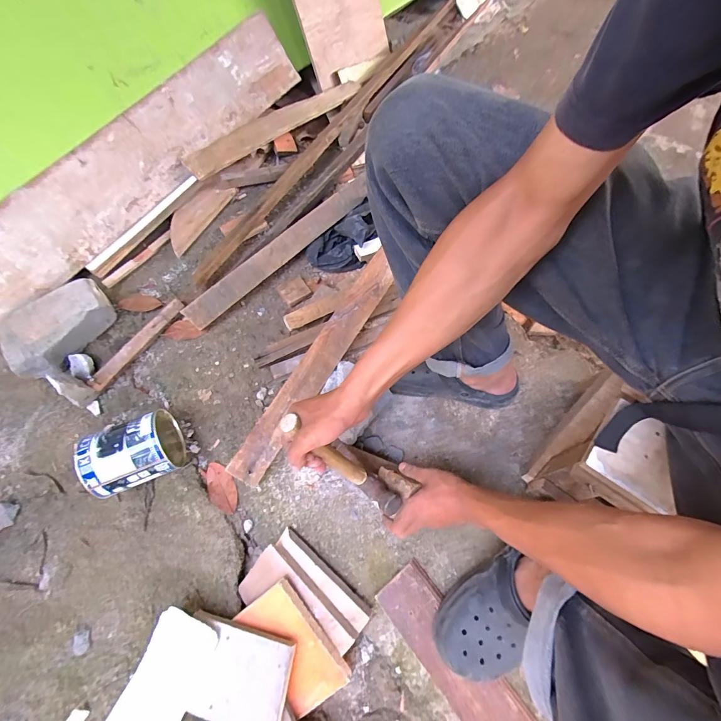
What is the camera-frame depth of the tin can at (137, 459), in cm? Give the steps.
Edge pixels: (76, 474), (182, 432)
True span across the line of sight ~ 19.8 cm
Span in pixels = sqrt((182 - 76)**2 + (474 - 432)**2) = 114 px
Focal length ~ 360 px
Distance from the camera = focal length * true span / span in pixels = 360 * 19.8 / 114 = 62.5 cm
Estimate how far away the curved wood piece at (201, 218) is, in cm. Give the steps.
Edge pixels: (235, 188), (175, 256)
True span across the line of sight ~ 22.5 cm
Span in pixels = sqrt((235 - 175)**2 + (256 - 188)**2) = 91 px
Distance from the camera = focal length * true span / span in pixels = 360 * 22.5 / 91 = 89.0 cm
